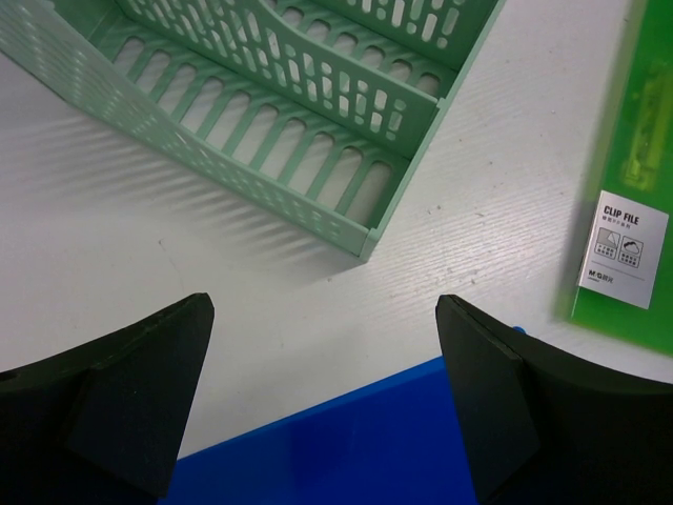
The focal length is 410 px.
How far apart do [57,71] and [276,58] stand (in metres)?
0.122

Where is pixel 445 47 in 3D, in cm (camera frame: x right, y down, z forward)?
(7.4, -14.7, 28.6)

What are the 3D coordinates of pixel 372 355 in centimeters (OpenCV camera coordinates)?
(2.3, 6.5, 27.7)

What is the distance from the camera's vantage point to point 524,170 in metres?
0.296

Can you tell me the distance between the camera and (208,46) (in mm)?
286

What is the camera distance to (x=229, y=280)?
284mm

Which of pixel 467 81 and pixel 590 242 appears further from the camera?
pixel 467 81

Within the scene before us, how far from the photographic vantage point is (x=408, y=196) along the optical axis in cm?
29.4

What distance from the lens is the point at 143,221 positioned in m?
0.290

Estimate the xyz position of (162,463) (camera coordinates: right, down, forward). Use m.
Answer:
(-0.048, 0.056, 0.110)

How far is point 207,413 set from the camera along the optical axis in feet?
0.890

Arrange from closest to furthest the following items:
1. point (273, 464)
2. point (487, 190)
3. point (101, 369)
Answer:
point (101, 369) < point (273, 464) < point (487, 190)

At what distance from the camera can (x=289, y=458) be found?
0.870 feet

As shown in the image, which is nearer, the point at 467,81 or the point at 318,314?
the point at 318,314

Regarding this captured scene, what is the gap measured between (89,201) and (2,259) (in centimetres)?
7.2

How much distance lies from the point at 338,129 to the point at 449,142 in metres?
0.082

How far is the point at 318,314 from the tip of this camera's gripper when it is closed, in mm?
134

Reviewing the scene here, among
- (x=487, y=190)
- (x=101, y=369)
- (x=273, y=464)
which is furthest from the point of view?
(x=487, y=190)

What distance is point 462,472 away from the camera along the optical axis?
10.37 inches

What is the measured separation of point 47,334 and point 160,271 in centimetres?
8.7

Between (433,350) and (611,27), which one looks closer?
(433,350)

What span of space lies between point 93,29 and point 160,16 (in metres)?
0.062

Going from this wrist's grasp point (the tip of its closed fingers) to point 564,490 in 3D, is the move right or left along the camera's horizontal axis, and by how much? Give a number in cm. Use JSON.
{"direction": "right", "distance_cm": 4.5}

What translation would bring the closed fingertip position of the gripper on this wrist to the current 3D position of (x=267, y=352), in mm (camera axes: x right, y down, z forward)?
(-42, 48, 128)

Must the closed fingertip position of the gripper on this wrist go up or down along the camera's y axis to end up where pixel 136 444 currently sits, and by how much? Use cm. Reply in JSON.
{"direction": "down", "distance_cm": 2.8}

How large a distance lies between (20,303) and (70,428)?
0.271 m

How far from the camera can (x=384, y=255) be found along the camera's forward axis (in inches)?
11.31
